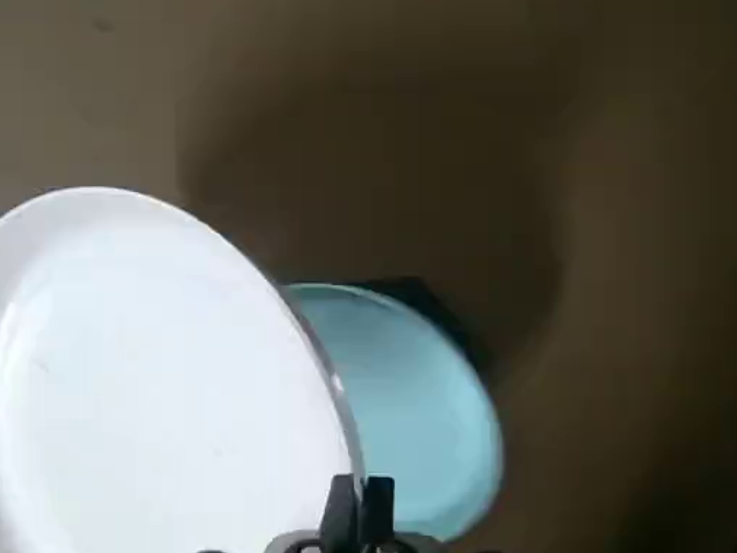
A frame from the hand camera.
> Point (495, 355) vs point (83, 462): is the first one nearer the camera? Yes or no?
no
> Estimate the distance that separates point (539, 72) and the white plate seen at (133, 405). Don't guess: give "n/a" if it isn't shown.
~11.9 in
